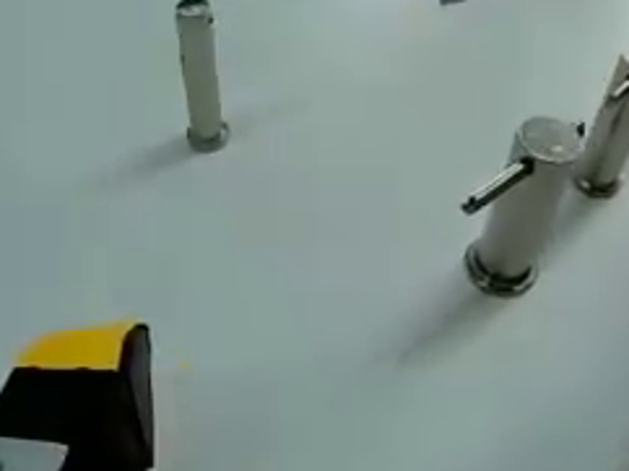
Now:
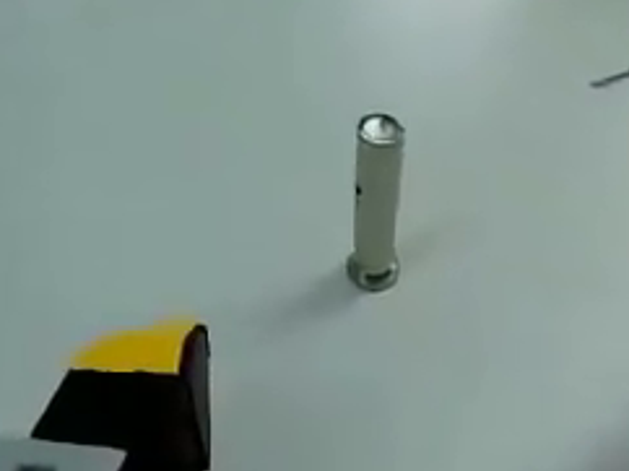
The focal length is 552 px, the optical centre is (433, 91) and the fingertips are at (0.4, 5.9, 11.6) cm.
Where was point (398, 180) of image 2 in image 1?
[213, 50]
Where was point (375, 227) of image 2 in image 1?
[202, 97]
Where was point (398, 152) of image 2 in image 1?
[208, 25]
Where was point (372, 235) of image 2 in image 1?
[201, 105]
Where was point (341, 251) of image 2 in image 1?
[188, 125]
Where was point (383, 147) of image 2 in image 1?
[191, 18]
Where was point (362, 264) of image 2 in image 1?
[197, 131]
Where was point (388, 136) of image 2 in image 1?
[197, 11]
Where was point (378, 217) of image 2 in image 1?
[200, 85]
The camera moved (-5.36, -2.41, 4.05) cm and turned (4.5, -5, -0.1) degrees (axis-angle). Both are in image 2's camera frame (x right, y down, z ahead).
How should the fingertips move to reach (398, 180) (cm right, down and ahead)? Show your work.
Match in image 1: (213, 50)
Lens distortion: too large to triangulate
Depth ≈ 15.6 cm
Right of the camera = (x - centre x) × depth / focal length = (398 - 433) × 15.6 / 552 = -1.0 cm
Down from the camera = (y - centre y) × depth / focal length = (180 - 91) × 15.6 / 552 = 2.5 cm
From the fingertips = (right, down, depth) - fingertips = (-1.0, 2.5, 15.6) - (0.4, 5.9, 11.6) = (-1.4, -3.4, 4.0) cm
Between the fingers? no
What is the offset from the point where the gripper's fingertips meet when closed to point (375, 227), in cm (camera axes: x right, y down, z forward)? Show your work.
Match in image 1: (202, 97)
Lens distortion: too large to triangulate
Depth ≈ 16.3 cm
Right of the camera = (x - centre x) × depth / focal length = (375 - 433) × 16.3 / 552 = -1.7 cm
Down from the camera = (y - centre y) × depth / focal length = (227 - 91) × 16.3 / 552 = 4.0 cm
From the fingertips = (right, down, depth) - fingertips = (-1.7, 4.0, 16.3) - (0.4, 5.9, 11.6) = (-2.1, -1.9, 4.7) cm
Between the fingers? no
